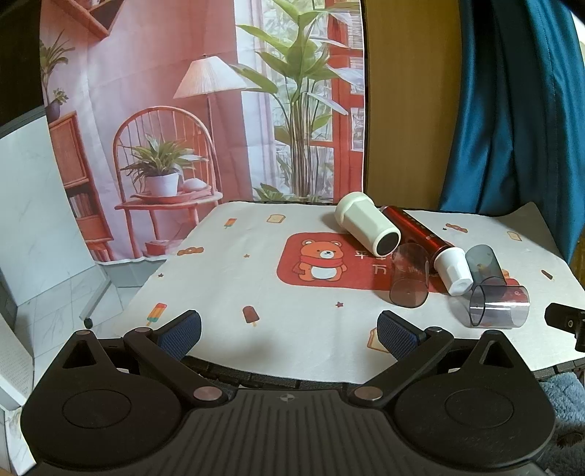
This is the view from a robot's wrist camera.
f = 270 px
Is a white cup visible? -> yes
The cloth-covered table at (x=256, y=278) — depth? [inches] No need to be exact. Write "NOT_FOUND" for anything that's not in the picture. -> 19
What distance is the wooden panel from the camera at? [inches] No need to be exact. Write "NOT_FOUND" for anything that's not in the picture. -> 26
